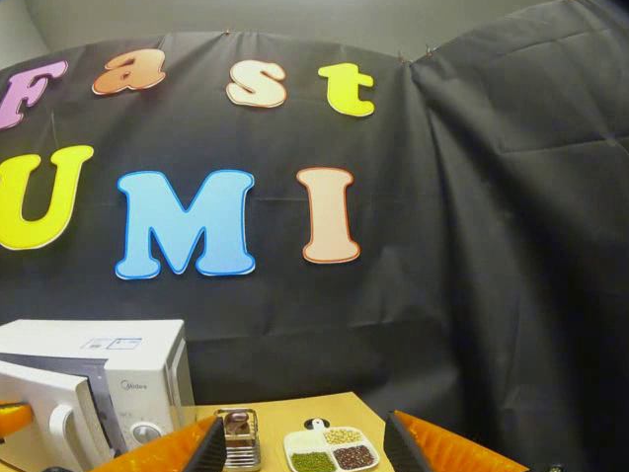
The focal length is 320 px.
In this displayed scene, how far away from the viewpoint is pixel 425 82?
3.258 ft

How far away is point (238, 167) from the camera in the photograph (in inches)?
31.61

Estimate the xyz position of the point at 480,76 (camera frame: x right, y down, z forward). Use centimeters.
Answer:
(50.2, -58.3, 76.9)

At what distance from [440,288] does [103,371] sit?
0.837 meters

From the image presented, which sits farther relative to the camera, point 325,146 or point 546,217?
point 325,146

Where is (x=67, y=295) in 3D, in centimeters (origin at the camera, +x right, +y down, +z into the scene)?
(-60.5, 13.6, 59.3)

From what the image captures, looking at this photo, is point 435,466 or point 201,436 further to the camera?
point 201,436

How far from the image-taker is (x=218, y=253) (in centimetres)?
74.5

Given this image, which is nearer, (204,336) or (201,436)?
(201,436)

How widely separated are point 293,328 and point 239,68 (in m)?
0.907

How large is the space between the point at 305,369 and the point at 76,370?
57.8 cm

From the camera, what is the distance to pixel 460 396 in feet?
2.421

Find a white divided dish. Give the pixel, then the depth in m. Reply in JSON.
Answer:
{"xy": [329, 451], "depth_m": 0.424}

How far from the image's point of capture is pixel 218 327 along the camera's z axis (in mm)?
709

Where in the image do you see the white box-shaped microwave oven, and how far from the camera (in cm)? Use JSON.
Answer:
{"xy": [102, 375], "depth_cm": 30.5}

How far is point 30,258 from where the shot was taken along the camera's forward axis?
56.7cm

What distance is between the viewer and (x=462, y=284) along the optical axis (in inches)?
30.66

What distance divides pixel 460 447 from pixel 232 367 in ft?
2.345

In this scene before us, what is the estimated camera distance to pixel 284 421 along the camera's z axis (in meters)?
0.571
